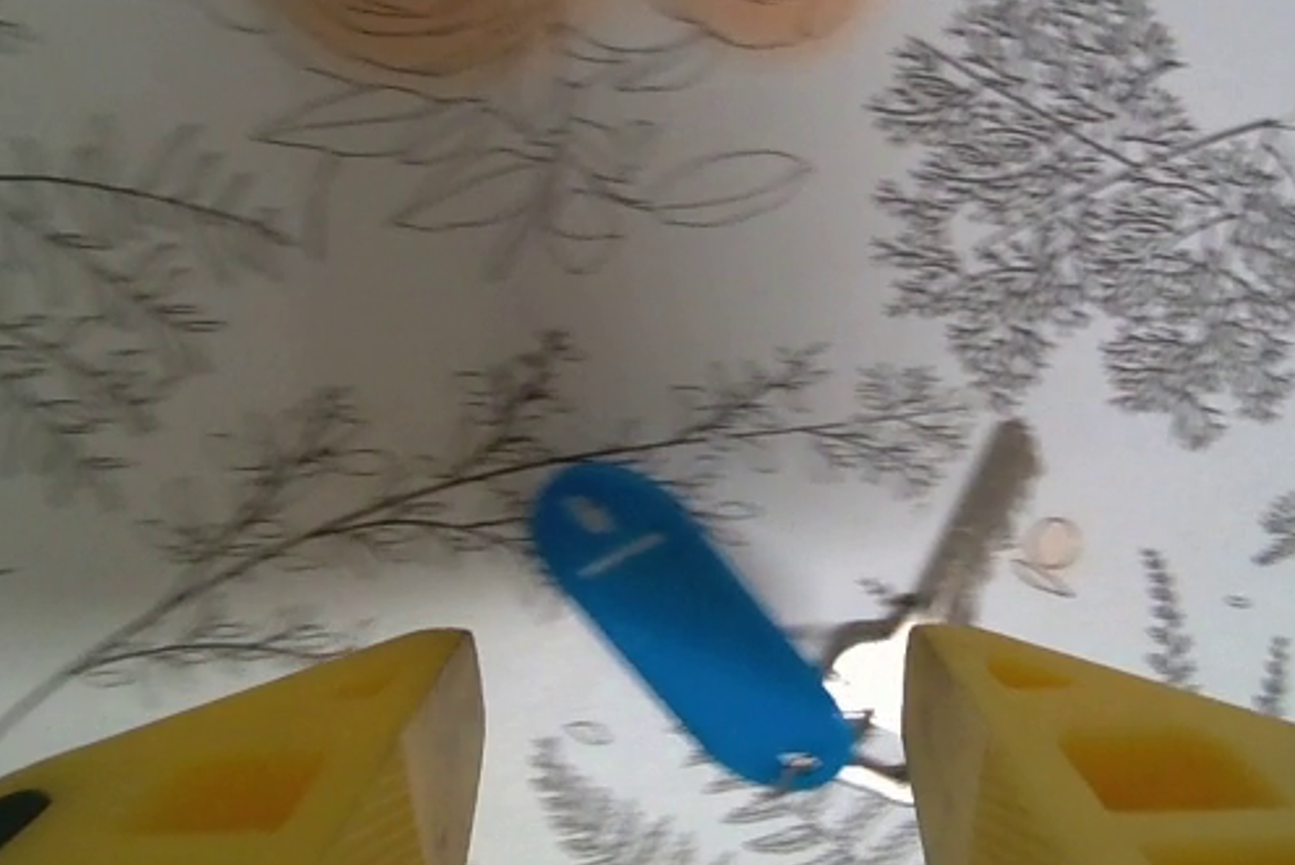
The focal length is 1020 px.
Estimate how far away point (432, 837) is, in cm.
7.8
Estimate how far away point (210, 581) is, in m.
0.12
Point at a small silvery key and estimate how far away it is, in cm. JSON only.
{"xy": [865, 649], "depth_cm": 13.5}
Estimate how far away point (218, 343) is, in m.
0.11
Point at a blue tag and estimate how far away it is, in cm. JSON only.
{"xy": [617, 539], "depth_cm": 11.7}
